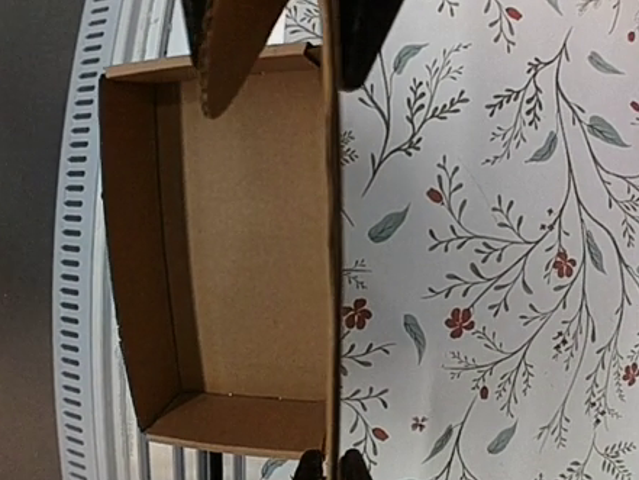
Prompt: What's the depth to the point at column 381, row 71? A rough figure will do.
Response: ~30 centimetres

Prompt: So how far away from us is the point at column 484, row 228 in this picture? A rough figure will do.
Response: ~29 centimetres

Prompt: how far away is the point at column 480, row 385 from the camera in this shot
A rough figure will do.
Response: ~29 centimetres

Prompt: Compute the depth of the point at column 284, row 337 in camera coordinates. A rough figure will do.
Response: ~26 centimetres

